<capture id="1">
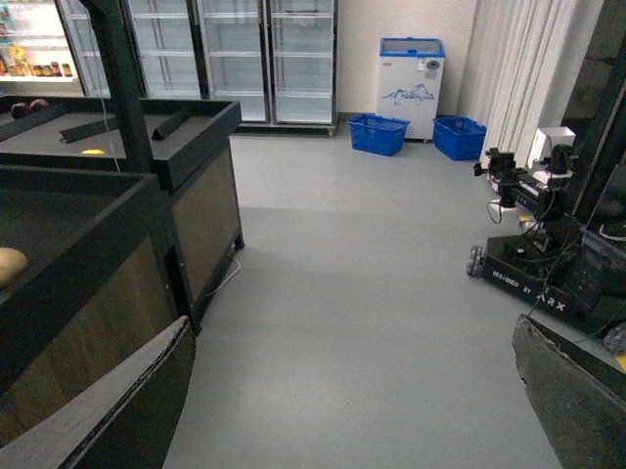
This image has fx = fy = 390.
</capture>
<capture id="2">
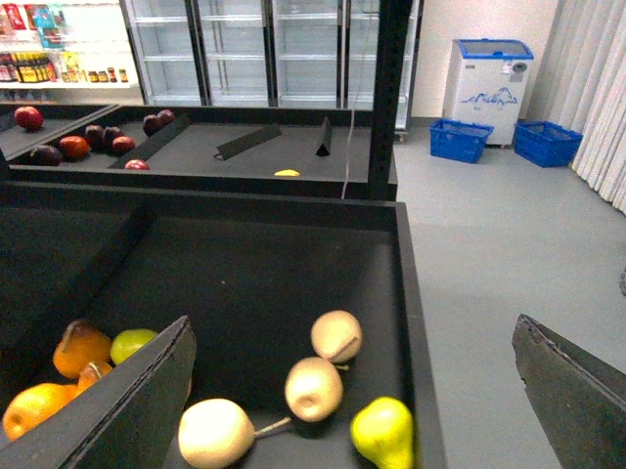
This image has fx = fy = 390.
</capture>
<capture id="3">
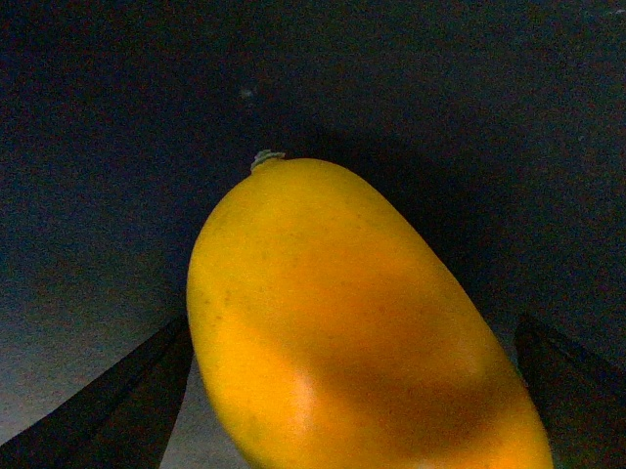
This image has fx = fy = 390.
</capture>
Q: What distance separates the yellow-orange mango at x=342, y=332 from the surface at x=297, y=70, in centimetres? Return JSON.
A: {"value_cm": 8.2}
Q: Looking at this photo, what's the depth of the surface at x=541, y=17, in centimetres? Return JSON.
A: {"value_cm": 12.5}
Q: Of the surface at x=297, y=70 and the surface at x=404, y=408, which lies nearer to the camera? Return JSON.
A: {"value": "surface at x=404, y=408"}
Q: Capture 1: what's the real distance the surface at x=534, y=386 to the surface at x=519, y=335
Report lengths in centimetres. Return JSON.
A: {"value_cm": 1.2}
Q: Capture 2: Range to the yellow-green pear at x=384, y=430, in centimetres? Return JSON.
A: {"value_cm": 43.5}
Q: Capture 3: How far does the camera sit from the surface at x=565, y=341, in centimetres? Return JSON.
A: {"value_cm": 8.5}
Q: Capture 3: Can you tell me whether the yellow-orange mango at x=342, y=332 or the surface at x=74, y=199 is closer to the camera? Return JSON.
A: {"value": "yellow-orange mango at x=342, y=332"}
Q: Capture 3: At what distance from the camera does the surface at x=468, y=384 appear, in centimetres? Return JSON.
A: {"value_cm": 7.0}
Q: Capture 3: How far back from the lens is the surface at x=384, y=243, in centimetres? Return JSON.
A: {"value_cm": 7.4}
